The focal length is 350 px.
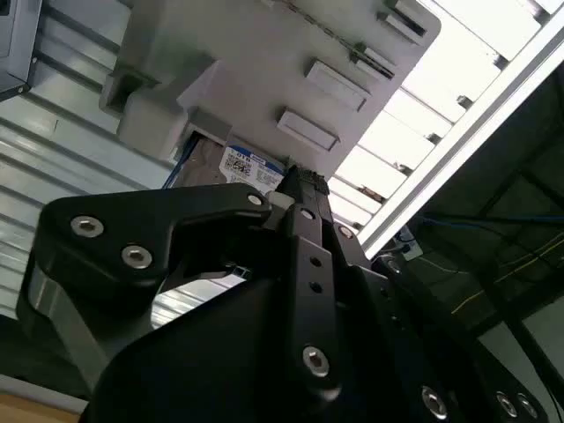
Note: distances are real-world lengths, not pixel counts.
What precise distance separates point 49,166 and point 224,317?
0.366 meters

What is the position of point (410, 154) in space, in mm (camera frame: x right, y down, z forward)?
(127, -54, 340)

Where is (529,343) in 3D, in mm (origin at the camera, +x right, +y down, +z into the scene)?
(753, 404, 1046)

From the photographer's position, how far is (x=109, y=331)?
2.55 inches

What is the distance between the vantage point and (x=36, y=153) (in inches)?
13.66

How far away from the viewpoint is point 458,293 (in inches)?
60.34

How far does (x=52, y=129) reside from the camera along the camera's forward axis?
13.12 inches

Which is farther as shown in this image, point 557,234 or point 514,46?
point 557,234

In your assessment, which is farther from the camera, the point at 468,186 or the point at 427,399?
the point at 468,186

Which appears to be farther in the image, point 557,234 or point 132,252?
point 557,234

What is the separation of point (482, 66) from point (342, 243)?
10.54 inches

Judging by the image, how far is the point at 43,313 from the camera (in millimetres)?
73

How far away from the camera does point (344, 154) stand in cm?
33.4

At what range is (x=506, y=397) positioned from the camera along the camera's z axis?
8.2cm

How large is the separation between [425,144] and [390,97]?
64 mm

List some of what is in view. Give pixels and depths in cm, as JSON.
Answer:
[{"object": "holder", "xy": [265, 71], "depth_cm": 29.3}]

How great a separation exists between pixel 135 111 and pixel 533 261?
1.667 m

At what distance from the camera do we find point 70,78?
0.307 metres
